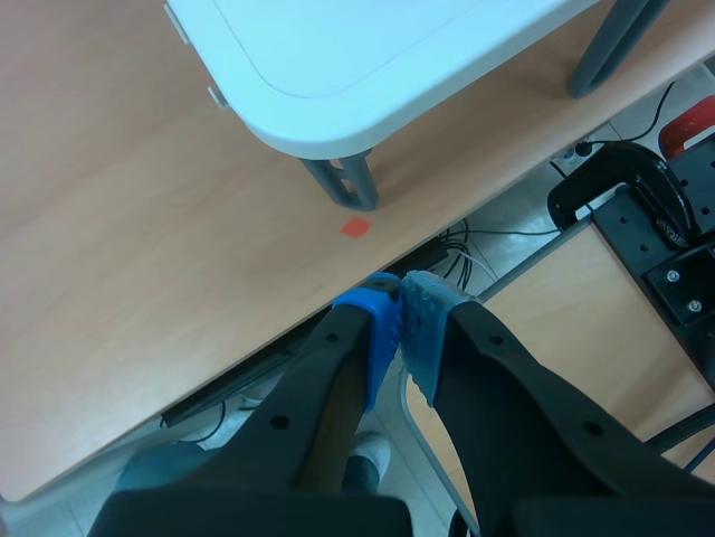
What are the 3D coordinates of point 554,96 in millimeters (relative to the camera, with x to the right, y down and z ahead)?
(188, -176, 425)

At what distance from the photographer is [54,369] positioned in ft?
1.563

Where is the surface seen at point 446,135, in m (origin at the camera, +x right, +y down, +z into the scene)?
(0.085, -0.141, 0.438)

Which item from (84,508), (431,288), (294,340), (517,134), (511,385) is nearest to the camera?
(511,385)

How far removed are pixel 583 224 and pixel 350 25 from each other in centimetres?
29.0

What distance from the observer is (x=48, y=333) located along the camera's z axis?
480mm

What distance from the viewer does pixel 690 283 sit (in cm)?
36.6

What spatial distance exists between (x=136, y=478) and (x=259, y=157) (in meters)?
0.548

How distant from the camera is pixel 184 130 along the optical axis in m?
0.480

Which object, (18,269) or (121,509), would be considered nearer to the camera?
(121,509)

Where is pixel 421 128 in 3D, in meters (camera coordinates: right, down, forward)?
(0.061, -0.151, 0.442)

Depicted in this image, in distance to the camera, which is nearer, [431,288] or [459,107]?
[431,288]

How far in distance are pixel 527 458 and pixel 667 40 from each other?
49.8 centimetres

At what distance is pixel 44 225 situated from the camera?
0.491 meters

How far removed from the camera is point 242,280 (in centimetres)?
45.6

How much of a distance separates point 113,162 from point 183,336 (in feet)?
0.698

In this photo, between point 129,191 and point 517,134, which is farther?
point 129,191

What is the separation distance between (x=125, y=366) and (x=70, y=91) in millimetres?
323

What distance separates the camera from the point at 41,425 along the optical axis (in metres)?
0.474

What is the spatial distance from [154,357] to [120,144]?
241mm

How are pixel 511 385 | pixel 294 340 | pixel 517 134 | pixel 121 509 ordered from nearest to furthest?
pixel 121 509
pixel 511 385
pixel 517 134
pixel 294 340

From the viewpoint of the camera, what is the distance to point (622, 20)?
1.020 ft

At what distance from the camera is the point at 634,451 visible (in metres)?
0.063
